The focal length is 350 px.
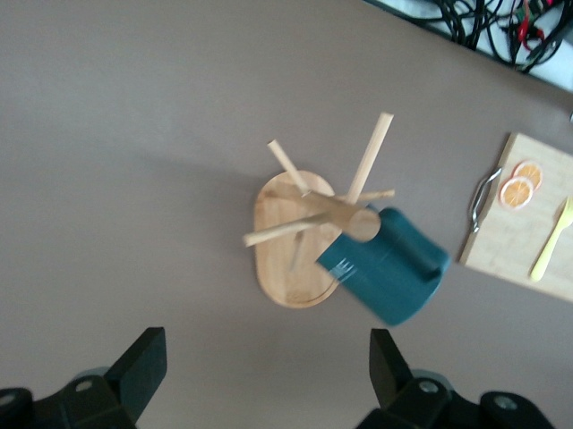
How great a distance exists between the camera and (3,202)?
470mm

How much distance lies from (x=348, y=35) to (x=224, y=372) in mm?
563

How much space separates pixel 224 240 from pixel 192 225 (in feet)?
0.174

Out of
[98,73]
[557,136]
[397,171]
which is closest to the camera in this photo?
[98,73]

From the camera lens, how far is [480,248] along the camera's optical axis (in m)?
0.593

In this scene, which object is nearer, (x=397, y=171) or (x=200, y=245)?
(x=200, y=245)

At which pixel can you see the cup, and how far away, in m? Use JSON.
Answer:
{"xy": [391, 269], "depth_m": 0.301}

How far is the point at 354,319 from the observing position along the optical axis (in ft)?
1.940

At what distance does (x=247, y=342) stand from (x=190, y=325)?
3.79 inches

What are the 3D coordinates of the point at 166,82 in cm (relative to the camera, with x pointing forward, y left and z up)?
(48.1, 17.0, 18.9)

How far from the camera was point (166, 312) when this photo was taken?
53.3cm

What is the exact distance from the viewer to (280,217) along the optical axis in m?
0.532

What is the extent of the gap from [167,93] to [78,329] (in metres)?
0.373

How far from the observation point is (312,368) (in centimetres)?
59.2

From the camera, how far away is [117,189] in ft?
1.617

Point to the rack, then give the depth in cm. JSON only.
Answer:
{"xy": [285, 269], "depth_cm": 54.8}

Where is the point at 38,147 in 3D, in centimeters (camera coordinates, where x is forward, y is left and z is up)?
(46.7, 34.0, 9.6)

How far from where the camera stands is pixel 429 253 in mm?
291

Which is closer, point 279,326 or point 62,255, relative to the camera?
point 62,255
